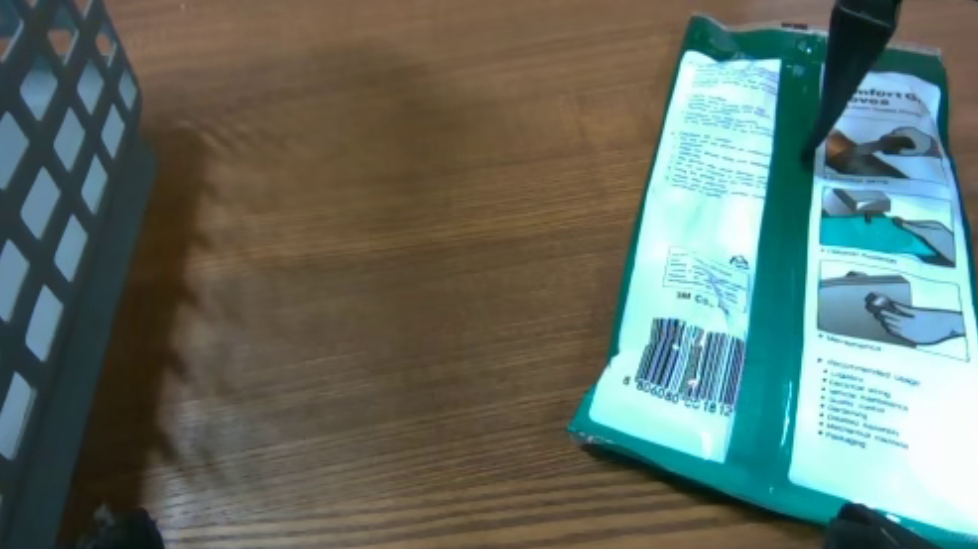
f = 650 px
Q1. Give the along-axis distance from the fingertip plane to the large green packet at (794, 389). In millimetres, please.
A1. 121

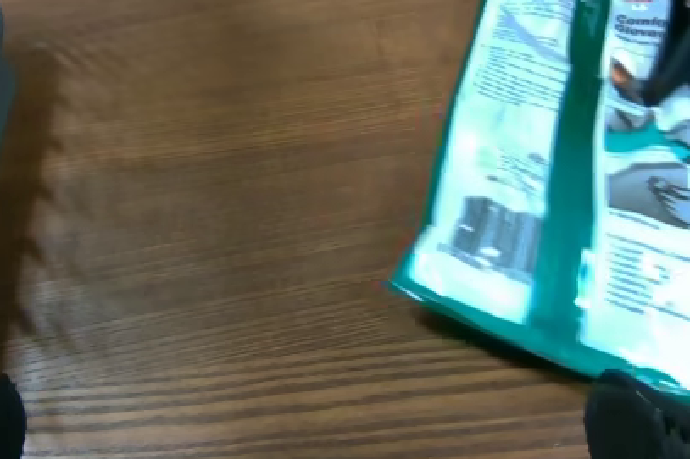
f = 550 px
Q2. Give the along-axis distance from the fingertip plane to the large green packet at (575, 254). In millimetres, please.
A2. 127

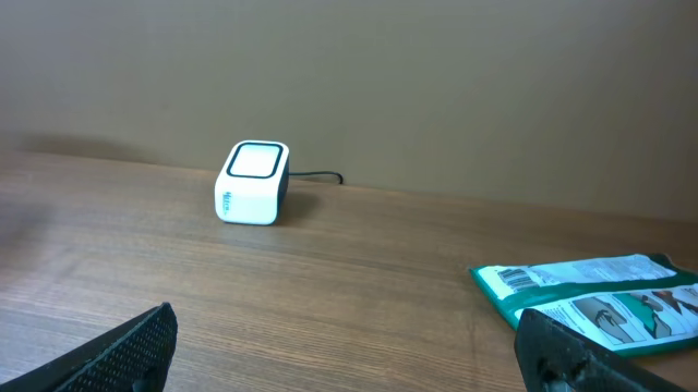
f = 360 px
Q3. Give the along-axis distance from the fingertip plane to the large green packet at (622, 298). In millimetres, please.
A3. 216

